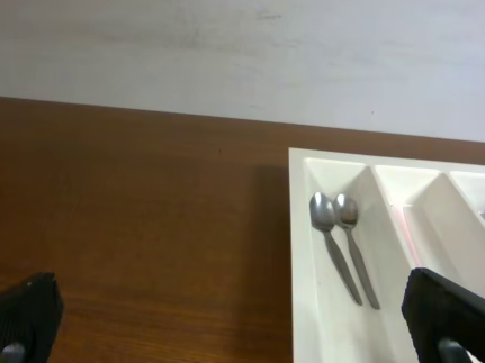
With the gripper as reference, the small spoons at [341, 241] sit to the right.
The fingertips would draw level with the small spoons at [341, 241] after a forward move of 8.9 inches.
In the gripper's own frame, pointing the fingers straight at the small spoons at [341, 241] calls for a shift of 4.2 inches to the right and 6.4 inches down.
